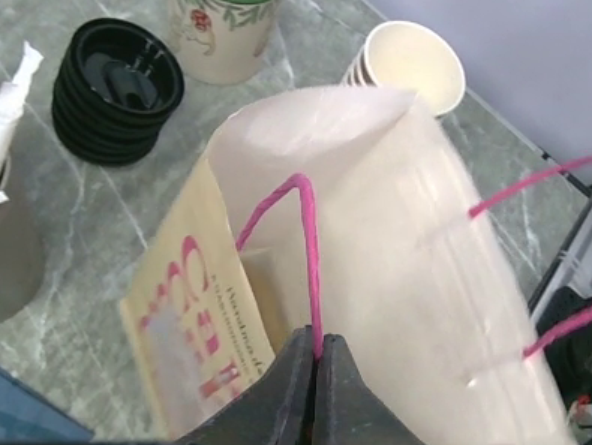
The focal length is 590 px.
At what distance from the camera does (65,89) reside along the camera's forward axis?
47.5cm

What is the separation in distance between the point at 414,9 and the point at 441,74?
305 millimetres

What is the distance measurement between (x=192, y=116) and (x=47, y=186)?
0.15m

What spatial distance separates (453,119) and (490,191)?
0.10m

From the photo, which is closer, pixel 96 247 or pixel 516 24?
pixel 96 247

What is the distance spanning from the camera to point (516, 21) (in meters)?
0.67

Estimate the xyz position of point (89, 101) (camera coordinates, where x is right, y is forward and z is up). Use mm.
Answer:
(-155, 465, 90)

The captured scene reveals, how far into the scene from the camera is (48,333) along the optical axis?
47.1 cm

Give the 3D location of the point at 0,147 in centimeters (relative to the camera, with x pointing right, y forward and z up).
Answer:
(-16.7, 35.2, 4.2)

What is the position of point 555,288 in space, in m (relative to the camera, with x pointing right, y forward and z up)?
(0.285, 0.619, -0.072)

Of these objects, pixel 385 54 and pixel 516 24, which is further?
pixel 516 24

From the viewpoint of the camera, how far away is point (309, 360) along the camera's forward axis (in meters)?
0.12

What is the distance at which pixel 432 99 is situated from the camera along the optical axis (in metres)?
0.47

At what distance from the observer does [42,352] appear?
18.24 inches

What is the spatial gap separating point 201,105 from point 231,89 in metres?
0.04

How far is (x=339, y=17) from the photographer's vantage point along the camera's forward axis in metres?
0.71

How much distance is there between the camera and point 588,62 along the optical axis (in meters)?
0.64

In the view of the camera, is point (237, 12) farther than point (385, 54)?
Yes

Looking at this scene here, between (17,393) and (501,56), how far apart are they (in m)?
0.62

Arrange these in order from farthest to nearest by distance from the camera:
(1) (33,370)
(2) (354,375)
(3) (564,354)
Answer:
1. (3) (564,354)
2. (1) (33,370)
3. (2) (354,375)

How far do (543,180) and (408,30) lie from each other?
1.020ft

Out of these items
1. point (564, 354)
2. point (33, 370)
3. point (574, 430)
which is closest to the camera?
point (33, 370)

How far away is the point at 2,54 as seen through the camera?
1.868 feet
